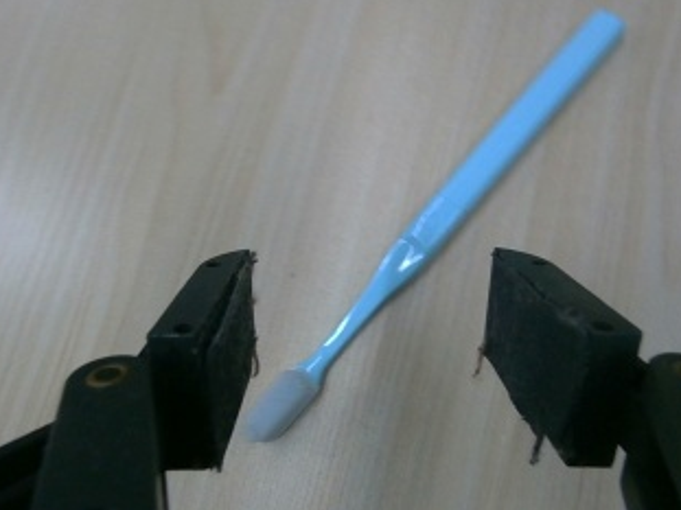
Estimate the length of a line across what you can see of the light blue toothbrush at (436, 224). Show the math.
Physical size: about 19.0 cm
Edges: (253, 438), (615, 16)
Apparent size = sqrt((615 - 253)^2 + (438 - 16)^2) = 556 px
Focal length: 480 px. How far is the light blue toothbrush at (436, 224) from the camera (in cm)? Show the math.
Depth = focal length * physical size / apparent size = 480 * 19.0 / 556 = 16.4 cm
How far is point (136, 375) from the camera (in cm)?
6.8
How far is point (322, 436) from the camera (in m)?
0.16
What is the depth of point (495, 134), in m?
0.16
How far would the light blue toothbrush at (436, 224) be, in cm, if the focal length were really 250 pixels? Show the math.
Depth = focal length * physical size / apparent size = 250 * 19.0 / 556 = 8.5 cm
